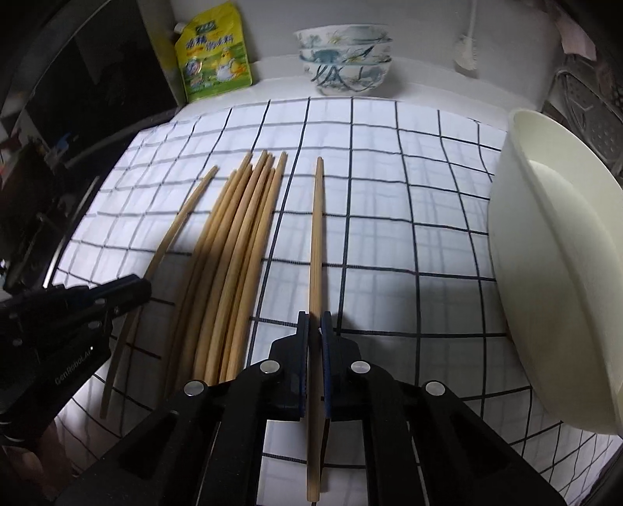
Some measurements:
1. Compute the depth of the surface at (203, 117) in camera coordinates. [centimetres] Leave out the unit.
23.7
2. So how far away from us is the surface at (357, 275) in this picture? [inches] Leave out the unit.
5.6
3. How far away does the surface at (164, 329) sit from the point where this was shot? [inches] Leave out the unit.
5.3
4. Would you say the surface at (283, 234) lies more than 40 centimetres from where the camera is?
no
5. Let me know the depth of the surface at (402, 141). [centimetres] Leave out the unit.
19.6
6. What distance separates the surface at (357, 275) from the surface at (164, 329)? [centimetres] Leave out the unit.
13.2
